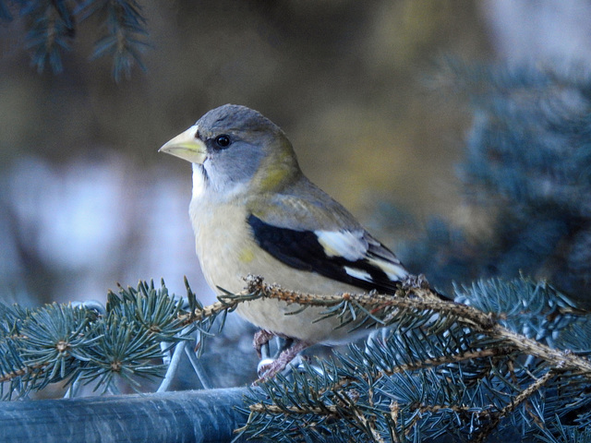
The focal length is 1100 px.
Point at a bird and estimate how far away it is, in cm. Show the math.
Location: (275, 228)
Edge pixels: (198, 121), (353, 339)
Span in the image = sqrt((353 - 198)**2 + (339 - 121)**2) = 267 px
Physical span ~ 12.1 cm
Distance = focal length * physical span / span in the image = 1100 * 12.1 / 267 = 49.9 cm
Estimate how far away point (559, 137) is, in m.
0.507
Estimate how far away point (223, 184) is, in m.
0.531
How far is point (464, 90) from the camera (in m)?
0.527
